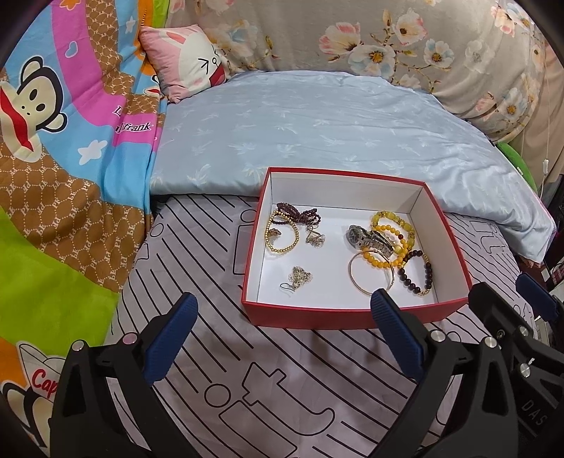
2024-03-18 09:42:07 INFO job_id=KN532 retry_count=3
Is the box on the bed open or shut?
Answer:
The box is open.
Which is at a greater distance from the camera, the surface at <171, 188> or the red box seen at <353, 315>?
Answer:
The surface at <171, 188>
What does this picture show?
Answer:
Black gripper fingers with blue pads reach toward a red and white container of jewelry on a bed, with a pale blue pillow behind it and colorful cartoon-print fabric to the left.
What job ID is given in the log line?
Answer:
KN532
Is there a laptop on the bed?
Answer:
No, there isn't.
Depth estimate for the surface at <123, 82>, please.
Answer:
360 millimetres
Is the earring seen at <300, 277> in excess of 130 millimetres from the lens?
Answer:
Yes
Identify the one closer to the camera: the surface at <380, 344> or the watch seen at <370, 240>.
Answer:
The surface at <380, 344>
